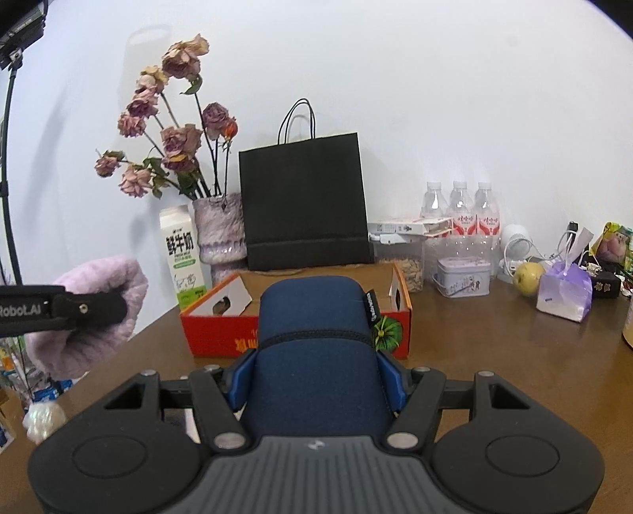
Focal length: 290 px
Which one is deeper in the image, point (482,395) or point (241,129)?
=> point (241,129)
Report the point-to-point distance between point (482,395) and point (491,214).
=> ~62.0cm
From this vantage point, how far off is point (444,235)?
=> ~57.8cm
So is point (373,382) further from the camera than 20cm, would you say? (yes/no)
=> no
Is point (460,347) set back farther from the camera than point (491,214)? (yes/no)
=> no
Where along the depth axis is point (402,59), counting from the camera?
=> ~50.8cm
Estimate the true distance between point (460,347) and point (444,235).
=> ~29.1cm
